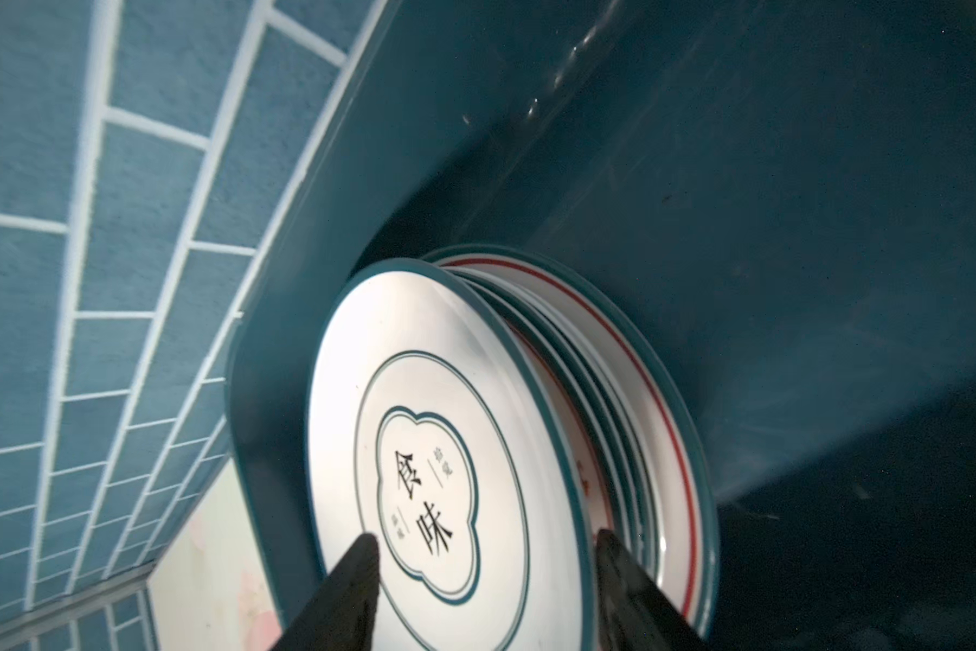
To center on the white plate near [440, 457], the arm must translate left.
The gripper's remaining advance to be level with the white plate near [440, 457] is 0.050 m.
